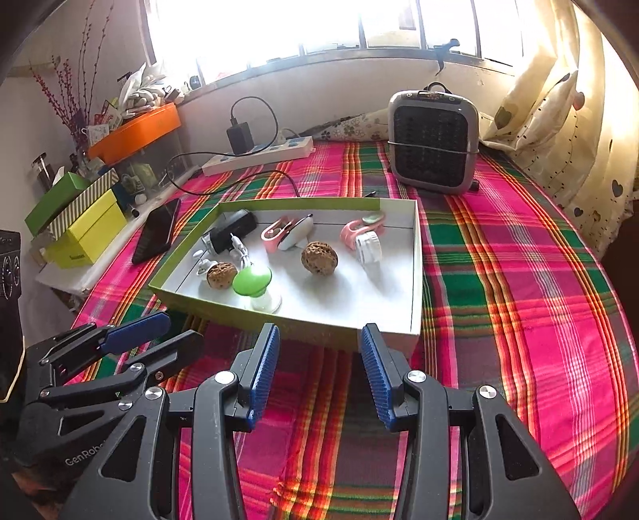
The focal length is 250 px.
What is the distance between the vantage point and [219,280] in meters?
0.212

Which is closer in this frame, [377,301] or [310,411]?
[310,411]

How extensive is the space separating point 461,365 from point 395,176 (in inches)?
10.31

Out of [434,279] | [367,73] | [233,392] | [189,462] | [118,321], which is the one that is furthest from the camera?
[367,73]

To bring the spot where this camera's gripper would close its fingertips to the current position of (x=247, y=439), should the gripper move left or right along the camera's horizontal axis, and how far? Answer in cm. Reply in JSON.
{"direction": "left", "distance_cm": 4.8}

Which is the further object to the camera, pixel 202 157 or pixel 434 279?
pixel 202 157

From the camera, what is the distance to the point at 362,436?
0.405 ft

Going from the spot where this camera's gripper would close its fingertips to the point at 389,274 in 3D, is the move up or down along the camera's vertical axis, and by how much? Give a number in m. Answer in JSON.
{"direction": "up", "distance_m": 0.031}

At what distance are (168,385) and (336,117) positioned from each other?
0.581 metres

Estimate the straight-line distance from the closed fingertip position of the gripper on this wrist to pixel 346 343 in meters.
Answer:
0.033

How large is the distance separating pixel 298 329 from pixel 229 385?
8.7cm

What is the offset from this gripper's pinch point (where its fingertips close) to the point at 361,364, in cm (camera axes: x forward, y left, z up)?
(3.0, -2.9, -3.0)

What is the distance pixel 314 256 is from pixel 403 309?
8.3 cm

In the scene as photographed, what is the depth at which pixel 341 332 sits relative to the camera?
14.5cm

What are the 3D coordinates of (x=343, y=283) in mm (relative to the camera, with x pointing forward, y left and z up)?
(210, -22, -13)

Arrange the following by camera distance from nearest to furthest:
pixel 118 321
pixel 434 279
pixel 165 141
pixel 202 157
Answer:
pixel 434 279
pixel 118 321
pixel 165 141
pixel 202 157

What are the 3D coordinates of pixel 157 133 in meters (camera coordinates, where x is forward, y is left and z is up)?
(0.437, 0.388, 0.327)

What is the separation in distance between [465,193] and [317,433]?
0.315 metres

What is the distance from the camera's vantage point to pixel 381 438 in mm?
120

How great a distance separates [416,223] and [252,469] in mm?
229

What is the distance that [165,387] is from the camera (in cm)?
16.2

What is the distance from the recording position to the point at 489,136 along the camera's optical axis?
0.356 meters

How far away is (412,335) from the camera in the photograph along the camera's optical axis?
0.129 meters

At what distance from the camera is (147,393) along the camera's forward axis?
62 millimetres

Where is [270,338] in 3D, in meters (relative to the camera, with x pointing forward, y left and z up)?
(0.107, 0.021, -0.032)

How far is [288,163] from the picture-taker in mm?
442

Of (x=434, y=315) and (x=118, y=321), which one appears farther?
(x=118, y=321)
